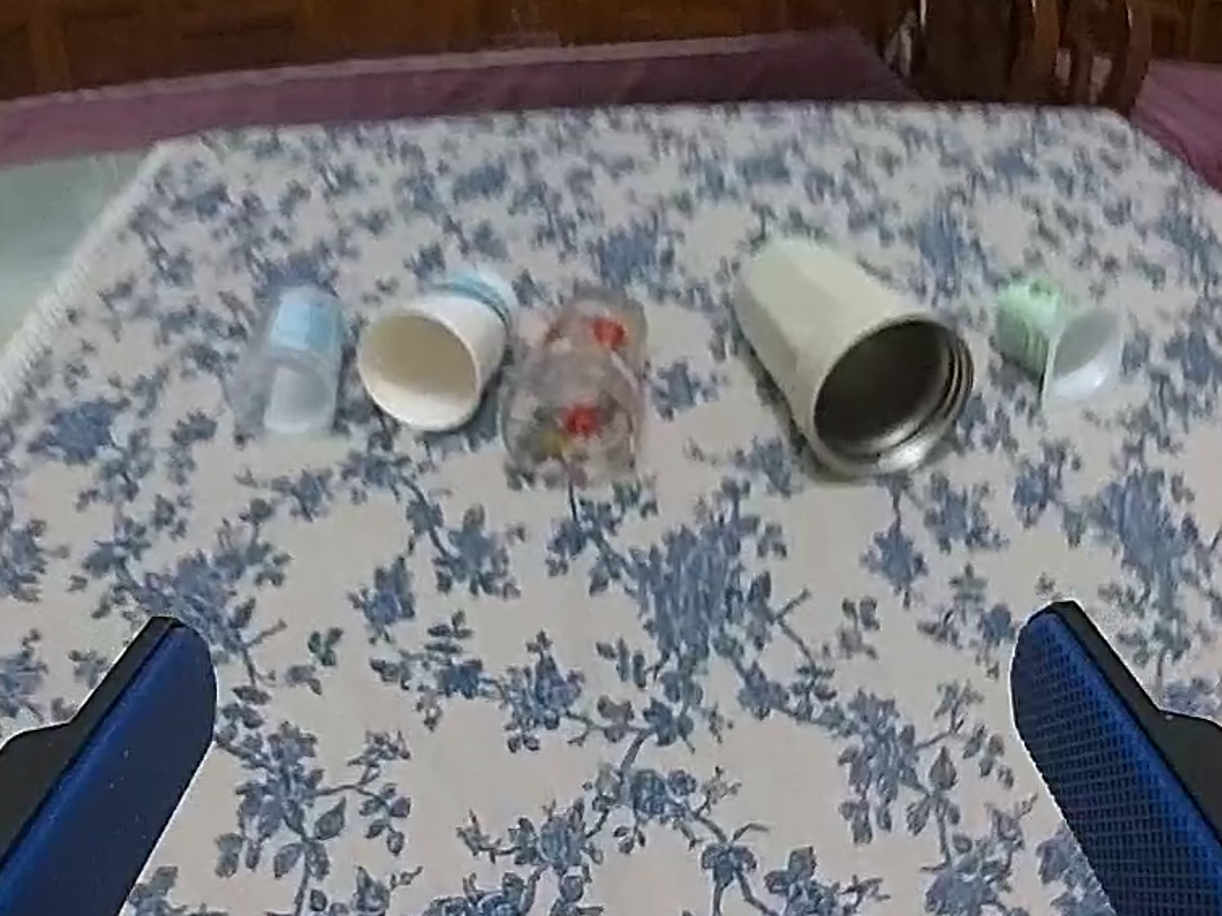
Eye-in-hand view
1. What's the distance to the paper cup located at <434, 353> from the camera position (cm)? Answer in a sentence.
The paper cup located at <434, 353> has a depth from the camera of 51.4 centimetres.
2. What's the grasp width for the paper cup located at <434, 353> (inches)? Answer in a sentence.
Side to side, the width of the paper cup located at <434, 353> is about 2.7 inches.
